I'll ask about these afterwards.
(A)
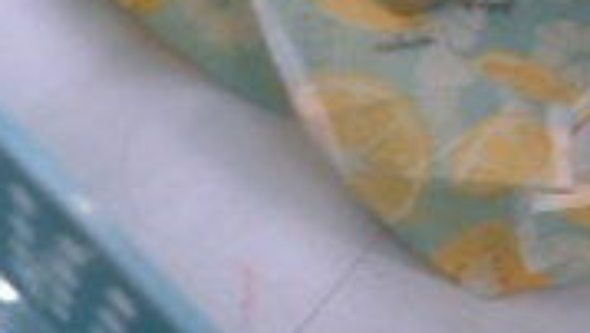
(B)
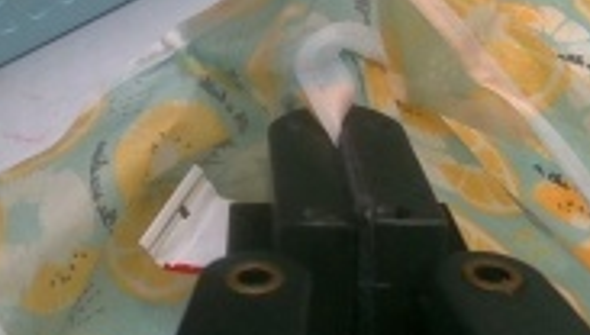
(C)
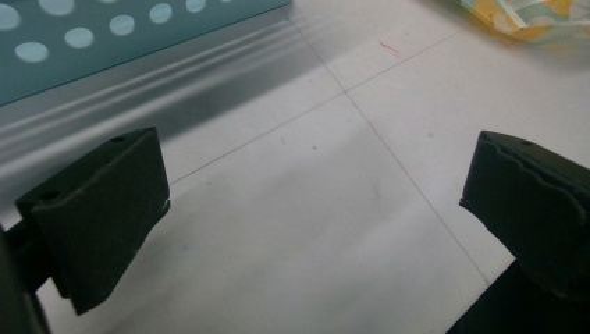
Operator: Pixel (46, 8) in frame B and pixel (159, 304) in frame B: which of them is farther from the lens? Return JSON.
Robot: {"result": "pixel (46, 8) in frame B"}
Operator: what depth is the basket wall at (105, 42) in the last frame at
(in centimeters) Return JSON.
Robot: {"result_cm": 11}
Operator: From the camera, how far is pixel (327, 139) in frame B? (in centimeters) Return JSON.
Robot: {"result_cm": 11}
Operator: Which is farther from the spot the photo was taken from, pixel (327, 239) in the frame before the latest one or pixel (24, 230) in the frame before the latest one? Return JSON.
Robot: {"result": "pixel (24, 230) in the frame before the latest one"}
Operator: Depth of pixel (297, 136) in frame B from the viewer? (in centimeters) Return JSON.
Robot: {"result_cm": 11}
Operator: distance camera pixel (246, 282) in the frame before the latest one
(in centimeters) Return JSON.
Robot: {"result_cm": 7}
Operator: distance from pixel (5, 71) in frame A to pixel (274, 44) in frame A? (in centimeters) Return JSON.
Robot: {"result_cm": 9}
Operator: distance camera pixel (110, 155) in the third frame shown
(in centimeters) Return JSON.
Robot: {"result_cm": 7}
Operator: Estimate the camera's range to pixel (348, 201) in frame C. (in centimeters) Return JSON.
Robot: {"result_cm": 13}
